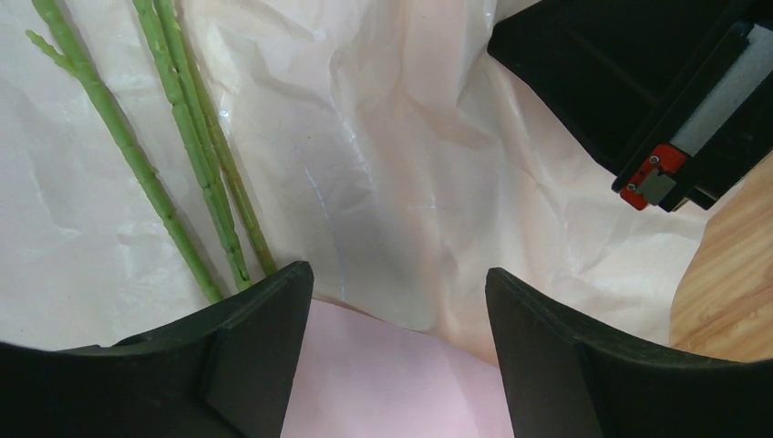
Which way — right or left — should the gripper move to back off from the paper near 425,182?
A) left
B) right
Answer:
A) left
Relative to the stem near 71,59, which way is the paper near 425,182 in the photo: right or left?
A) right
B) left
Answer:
A) right
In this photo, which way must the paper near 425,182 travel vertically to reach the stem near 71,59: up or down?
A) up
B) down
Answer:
A) up
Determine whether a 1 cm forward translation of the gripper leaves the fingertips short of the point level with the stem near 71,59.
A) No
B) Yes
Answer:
B) Yes
